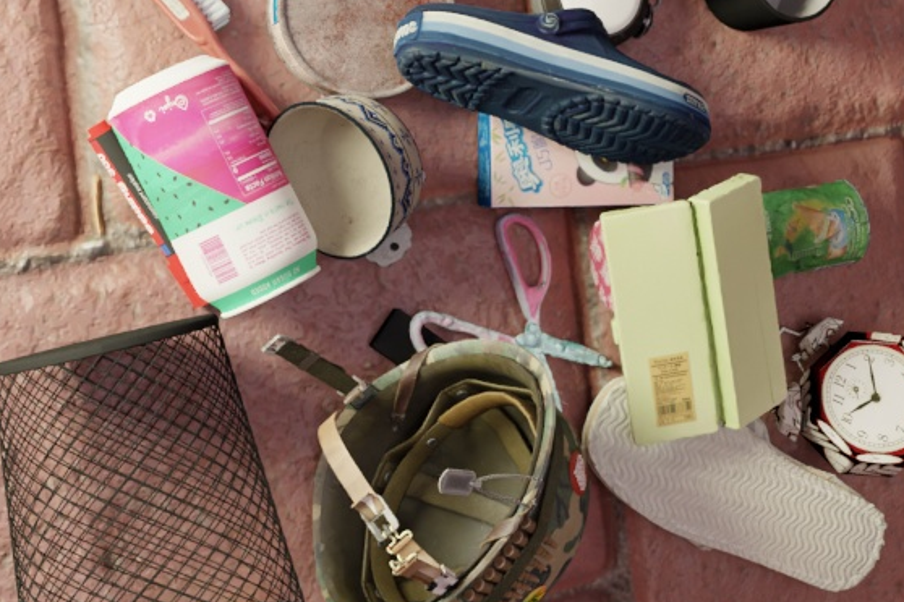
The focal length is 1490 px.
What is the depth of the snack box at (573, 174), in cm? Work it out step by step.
Edges: (477, 163), (673, 164)
Physical size across the view ≈ 15.1 cm
Size in the image = √((673 − 477)² + (164 − 163)²) = 196 px
Distance = focal length × physical size ÷ size in the image = 1490 × 15.1 ÷ 196 = 114.8 cm
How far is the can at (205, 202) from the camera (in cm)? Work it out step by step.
Edges: (146, 77), (263, 303)
Physical size across the view ≈ 17.3 cm
Size in the image = √((263 − 146)² + (303 − 77)²) = 254 px
Distance = focal length × physical size ÷ size in the image = 1490 × 17.3 ÷ 254 = 101.5 cm
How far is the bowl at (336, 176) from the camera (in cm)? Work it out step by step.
Edges: (296, 102), (366, 257)
Physical size across the view ≈ 12.0 cm
Size in the image = √((366 − 296)² + (257 − 102)²) = 170 px
Distance = focal length × physical size ÷ size in the image = 1490 × 12.0 ÷ 170 = 105.2 cm
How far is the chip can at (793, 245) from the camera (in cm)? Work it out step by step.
Edges: (591, 266), (869, 217)
Physical size across the view ≈ 22.3 cm
Size in the image = √((869 − 591)² + (266 − 217)²) = 282 px
Distance = focal length × physical size ÷ size in the image = 1490 × 22.3 ÷ 282 = 117.8 cm
